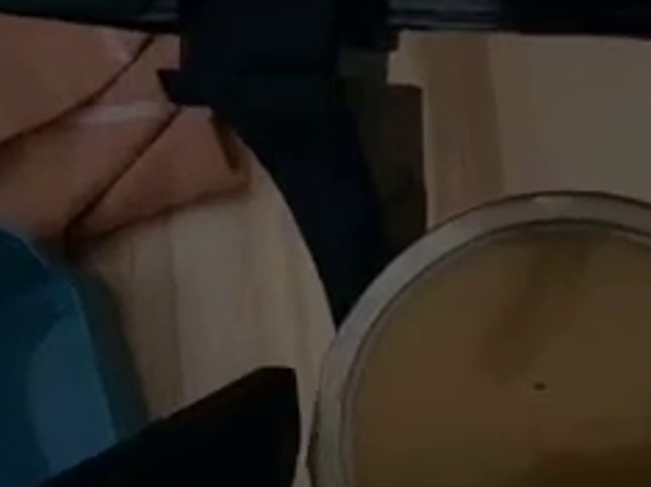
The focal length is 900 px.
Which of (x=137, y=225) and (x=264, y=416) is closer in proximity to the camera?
(x=264, y=416)

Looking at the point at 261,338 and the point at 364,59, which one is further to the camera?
the point at 261,338

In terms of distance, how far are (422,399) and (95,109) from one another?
321mm

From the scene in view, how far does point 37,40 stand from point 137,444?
36.7cm

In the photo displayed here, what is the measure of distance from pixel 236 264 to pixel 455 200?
0.316ft

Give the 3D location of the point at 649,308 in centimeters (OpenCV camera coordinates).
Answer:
(4.0, 0.8, 10.7)

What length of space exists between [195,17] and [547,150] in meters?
0.231

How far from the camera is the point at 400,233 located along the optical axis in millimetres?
153

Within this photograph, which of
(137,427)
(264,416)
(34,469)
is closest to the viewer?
(264,416)

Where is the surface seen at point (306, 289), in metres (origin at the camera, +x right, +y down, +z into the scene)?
(-0.007, 0.018, 0.371)

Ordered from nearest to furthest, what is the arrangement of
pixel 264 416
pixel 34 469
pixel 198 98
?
pixel 264 416
pixel 198 98
pixel 34 469

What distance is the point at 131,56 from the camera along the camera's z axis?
40.1cm

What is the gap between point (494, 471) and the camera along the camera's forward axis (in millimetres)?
109

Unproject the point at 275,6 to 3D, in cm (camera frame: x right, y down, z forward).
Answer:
(-0.7, -3.4, 13.2)

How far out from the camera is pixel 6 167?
0.413 meters

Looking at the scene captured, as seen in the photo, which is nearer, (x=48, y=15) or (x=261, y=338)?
(x=48, y=15)

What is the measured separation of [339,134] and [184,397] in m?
0.266

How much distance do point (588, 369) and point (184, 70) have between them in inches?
2.83

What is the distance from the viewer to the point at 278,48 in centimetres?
13.2

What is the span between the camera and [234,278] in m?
0.384

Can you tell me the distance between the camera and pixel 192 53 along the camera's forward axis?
0.445 ft

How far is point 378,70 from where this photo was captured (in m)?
0.152

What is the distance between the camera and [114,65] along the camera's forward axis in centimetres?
40.4
